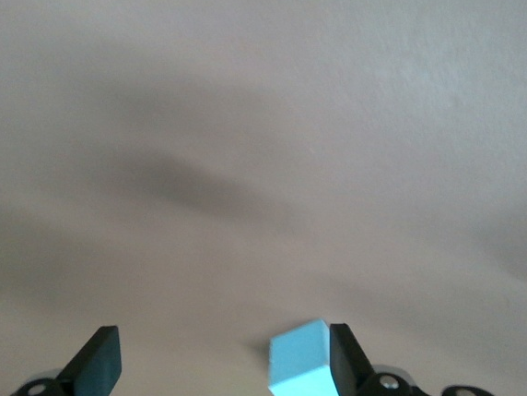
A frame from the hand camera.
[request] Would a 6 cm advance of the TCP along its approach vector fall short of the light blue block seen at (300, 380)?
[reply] Yes
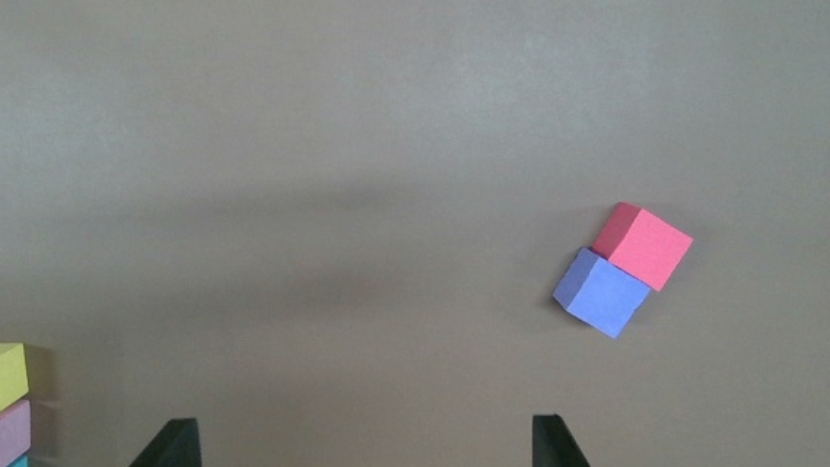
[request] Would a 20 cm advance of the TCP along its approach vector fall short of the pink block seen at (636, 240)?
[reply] Yes
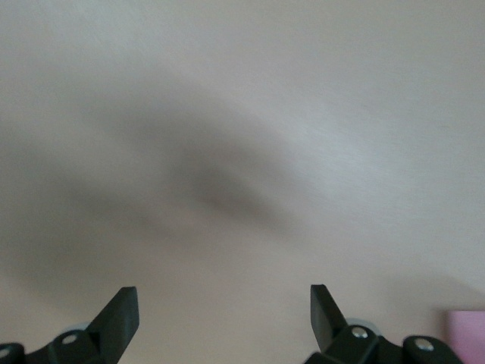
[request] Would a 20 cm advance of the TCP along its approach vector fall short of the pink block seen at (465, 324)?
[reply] No
